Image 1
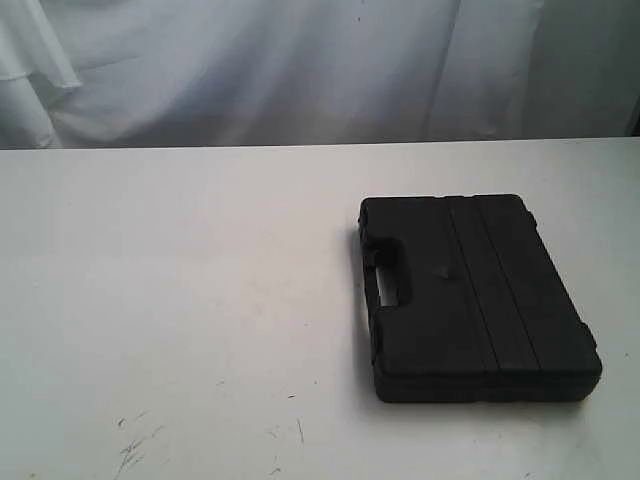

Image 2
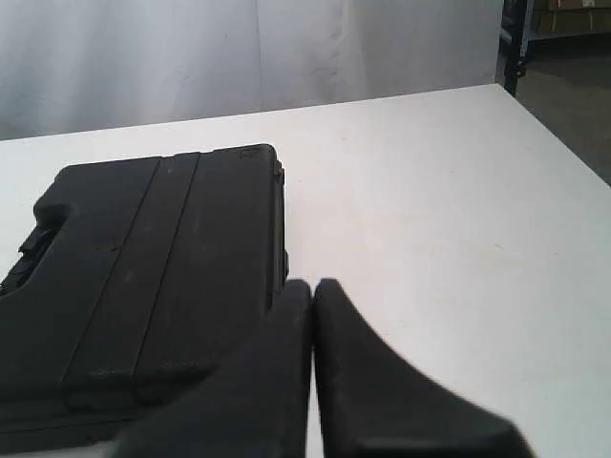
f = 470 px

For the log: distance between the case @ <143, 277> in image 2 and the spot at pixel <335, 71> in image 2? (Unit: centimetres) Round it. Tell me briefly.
About 56 cm, straight-line.
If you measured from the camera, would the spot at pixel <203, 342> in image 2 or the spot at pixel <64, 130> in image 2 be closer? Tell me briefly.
The spot at pixel <203, 342> in image 2 is nearer.
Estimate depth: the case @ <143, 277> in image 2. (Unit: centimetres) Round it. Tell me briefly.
Roughly 32 cm from the viewpoint.
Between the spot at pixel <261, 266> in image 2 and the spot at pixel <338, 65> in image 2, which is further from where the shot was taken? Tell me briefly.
The spot at pixel <338, 65> in image 2 is the more distant one.
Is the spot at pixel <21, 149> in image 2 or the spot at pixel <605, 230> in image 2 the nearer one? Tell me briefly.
Pretty sure it's the spot at pixel <605, 230> in image 2.
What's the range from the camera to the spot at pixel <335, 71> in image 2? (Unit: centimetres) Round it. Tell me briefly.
79 cm or so.
